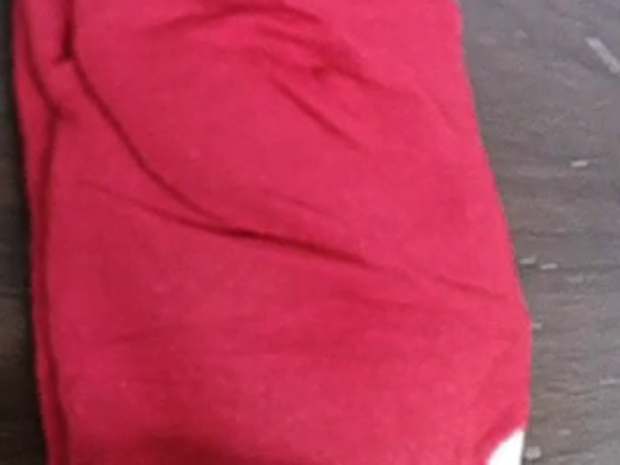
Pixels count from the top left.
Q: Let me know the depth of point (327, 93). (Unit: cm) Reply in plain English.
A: Somewhere near 12.4 cm.
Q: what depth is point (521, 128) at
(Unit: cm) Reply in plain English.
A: It's roughly 16.3 cm from the lens.
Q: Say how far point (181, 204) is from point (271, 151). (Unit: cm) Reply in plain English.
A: Close to 1.7 cm.
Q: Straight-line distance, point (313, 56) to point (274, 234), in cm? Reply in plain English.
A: Around 3.2 cm, point to point.
